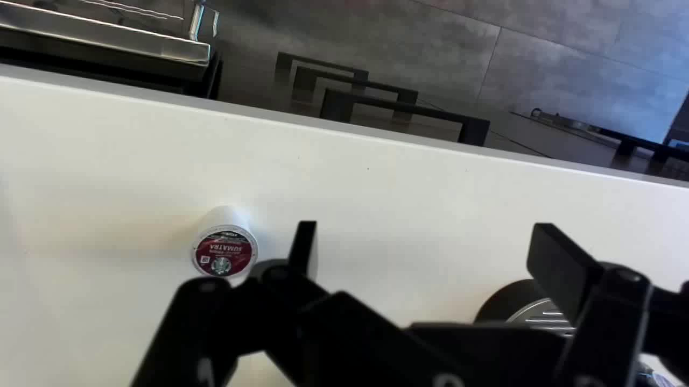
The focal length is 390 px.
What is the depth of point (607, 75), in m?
1.324
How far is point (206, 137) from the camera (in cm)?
31.2
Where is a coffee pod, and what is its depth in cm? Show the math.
Location: (225, 249)
Endpoints: (199, 233), (257, 254)
Size in pixels = sqrt((257 - 199)**2 + (254 - 233)**2) = 62 px
Actual size ~ 4.8 cm
Depth = focal length * actual size / size in pixels = 390 * 4.8 / 62 = 30.2 cm
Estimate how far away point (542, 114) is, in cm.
126.9
